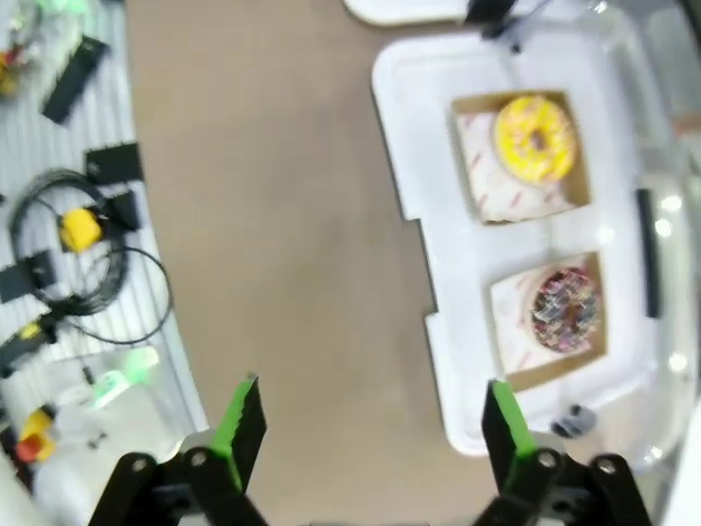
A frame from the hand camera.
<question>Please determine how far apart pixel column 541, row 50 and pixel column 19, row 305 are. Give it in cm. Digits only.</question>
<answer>85.4</answer>
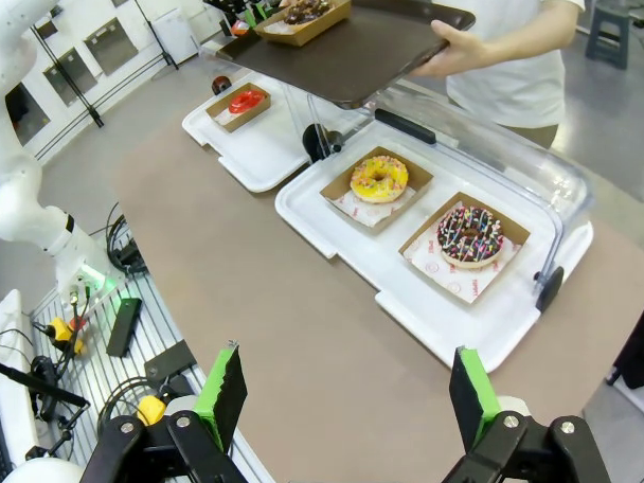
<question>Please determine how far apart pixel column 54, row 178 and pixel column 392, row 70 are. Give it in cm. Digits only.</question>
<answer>384.5</answer>
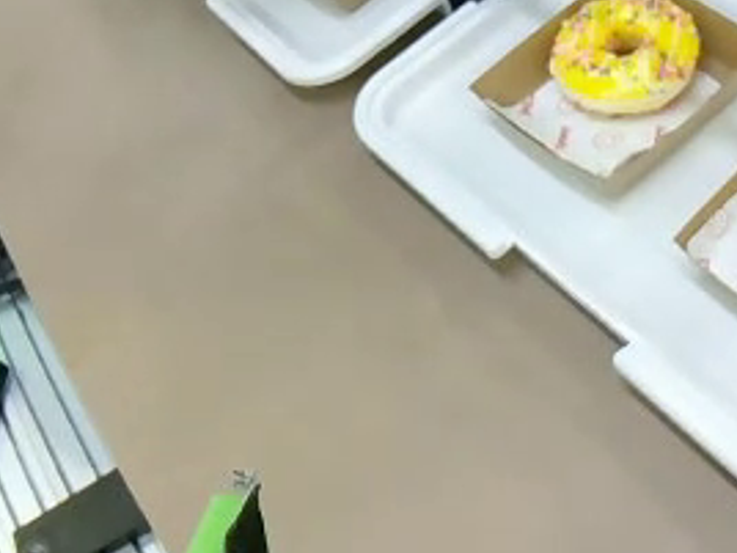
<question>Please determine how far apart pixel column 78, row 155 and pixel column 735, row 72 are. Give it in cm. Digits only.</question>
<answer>51.5</answer>
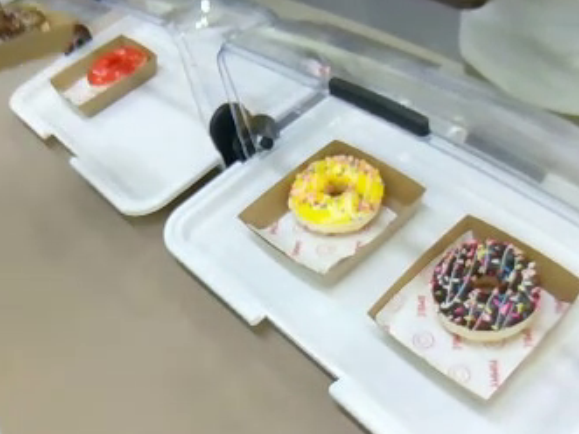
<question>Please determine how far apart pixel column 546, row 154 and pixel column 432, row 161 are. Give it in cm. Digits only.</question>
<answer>26.0</answer>
